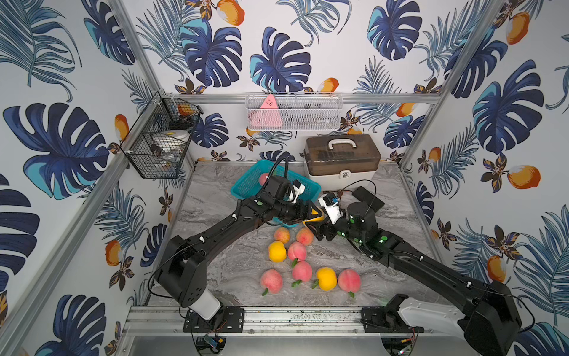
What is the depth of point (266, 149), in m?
1.216
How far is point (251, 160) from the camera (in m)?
1.279
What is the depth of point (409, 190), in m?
1.183
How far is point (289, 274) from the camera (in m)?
0.860
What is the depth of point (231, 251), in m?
0.922
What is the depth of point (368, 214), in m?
0.577
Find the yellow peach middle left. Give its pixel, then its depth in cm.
(277, 252), 85.8 cm
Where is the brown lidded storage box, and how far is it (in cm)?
(342, 162), 96.3 cm
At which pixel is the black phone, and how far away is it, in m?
(361, 193), 1.090 m
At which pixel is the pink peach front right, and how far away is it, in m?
(350, 281), 0.780 m
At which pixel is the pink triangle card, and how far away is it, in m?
(266, 120), 0.904 m
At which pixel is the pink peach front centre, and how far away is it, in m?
(302, 271), 0.806 m
